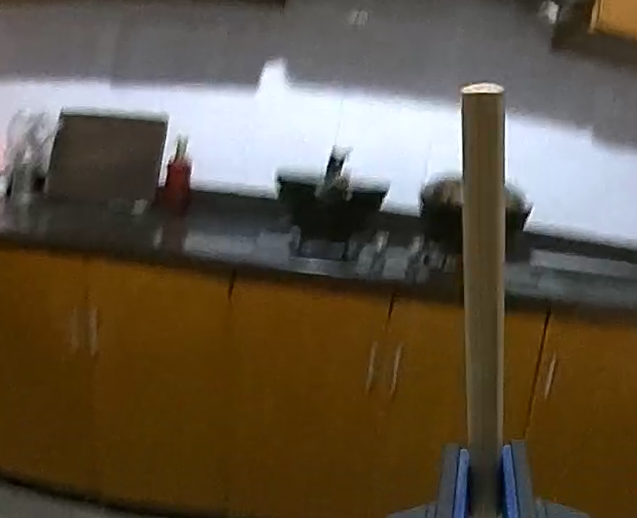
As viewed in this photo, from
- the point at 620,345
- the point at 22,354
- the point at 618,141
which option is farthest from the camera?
the point at 618,141

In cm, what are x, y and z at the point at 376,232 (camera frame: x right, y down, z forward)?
(16.0, -7.4, 165.2)

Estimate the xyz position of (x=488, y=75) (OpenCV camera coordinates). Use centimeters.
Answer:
(52.6, -60.4, 183.5)

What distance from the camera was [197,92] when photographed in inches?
75.26

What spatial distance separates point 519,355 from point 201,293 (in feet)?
2.556

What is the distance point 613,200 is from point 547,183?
0.811 ft

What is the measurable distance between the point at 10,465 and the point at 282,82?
1.435 m

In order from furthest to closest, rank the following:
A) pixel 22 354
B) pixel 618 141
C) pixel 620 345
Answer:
pixel 618 141 > pixel 22 354 > pixel 620 345

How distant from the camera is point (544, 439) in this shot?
141.0 cm

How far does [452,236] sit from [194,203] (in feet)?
2.797

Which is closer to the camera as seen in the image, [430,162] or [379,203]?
[379,203]

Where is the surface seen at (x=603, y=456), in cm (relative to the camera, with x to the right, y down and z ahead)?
(74.4, 52.9, 140.7)

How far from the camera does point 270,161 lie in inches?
75.62

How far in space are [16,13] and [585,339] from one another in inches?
87.67

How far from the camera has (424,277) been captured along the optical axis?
54.56 inches

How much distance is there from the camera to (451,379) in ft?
4.595

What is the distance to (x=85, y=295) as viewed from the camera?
4.701 feet

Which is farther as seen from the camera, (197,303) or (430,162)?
(430,162)

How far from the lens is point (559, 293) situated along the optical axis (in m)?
1.369

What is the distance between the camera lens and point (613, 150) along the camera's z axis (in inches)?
72.13

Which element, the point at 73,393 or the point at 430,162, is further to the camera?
the point at 430,162

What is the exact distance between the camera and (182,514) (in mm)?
1575

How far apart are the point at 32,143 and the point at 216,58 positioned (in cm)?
68.5
